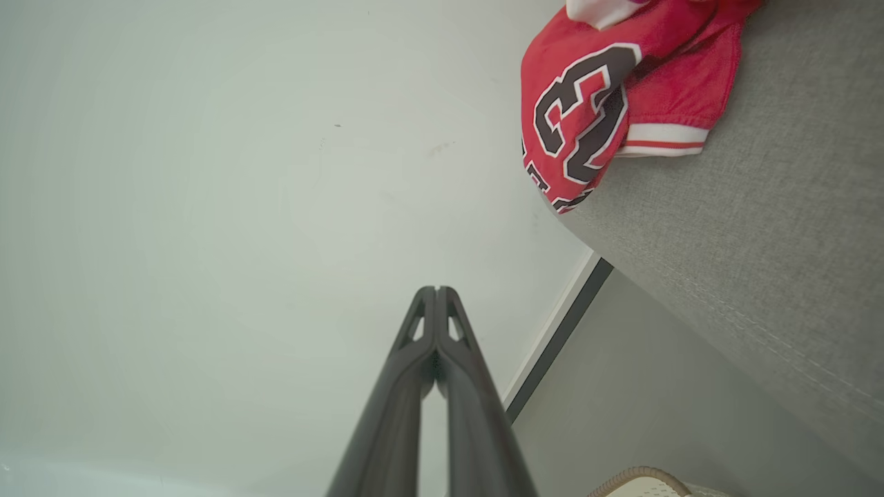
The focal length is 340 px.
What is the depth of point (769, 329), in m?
0.157
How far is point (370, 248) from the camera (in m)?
0.636
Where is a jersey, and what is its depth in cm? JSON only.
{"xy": [627, 83], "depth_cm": 19.5}
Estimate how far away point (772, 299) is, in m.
0.153
